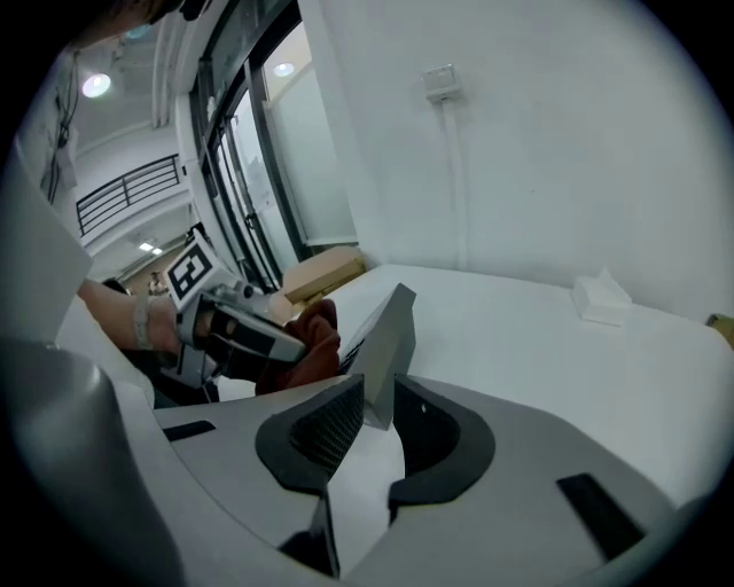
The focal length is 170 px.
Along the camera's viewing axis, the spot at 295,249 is 1.37 m out.
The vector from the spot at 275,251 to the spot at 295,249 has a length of 0.49 m.
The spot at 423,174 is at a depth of 0.41 m.
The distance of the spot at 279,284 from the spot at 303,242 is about 0.90 m.
